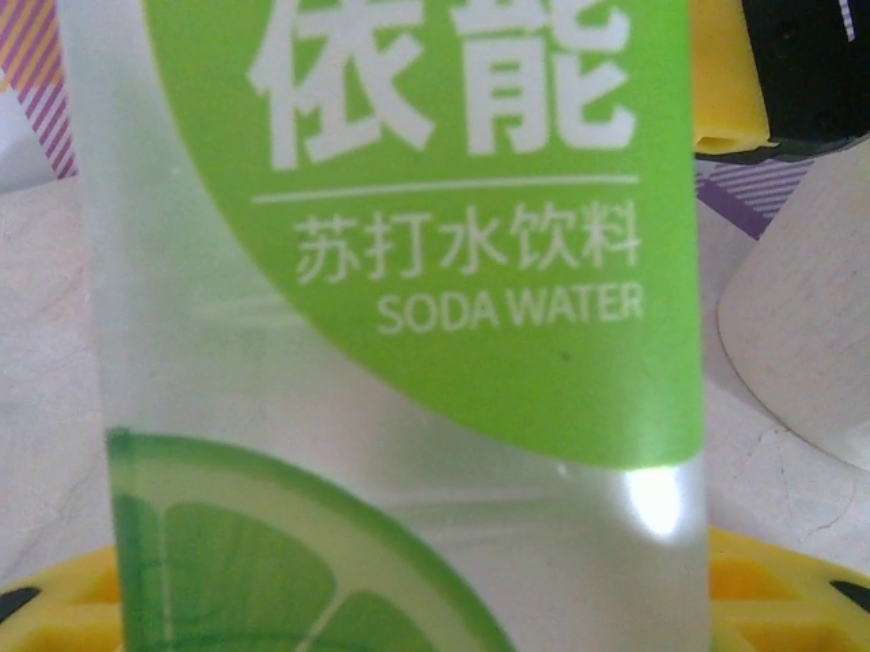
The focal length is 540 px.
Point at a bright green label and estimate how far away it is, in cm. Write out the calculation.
Location: (454, 177)
Edges: (237, 233), (695, 233)
Apparent size = 695 − 237 = 458 px
Actual size ≈ 4.6 cm
Distance from the camera = focal length × actual size ÷ apparent size = 540 × 4.6 ÷ 458 = 5.4 cm
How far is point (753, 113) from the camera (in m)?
0.139
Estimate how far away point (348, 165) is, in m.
0.053
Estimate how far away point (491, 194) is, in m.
0.053
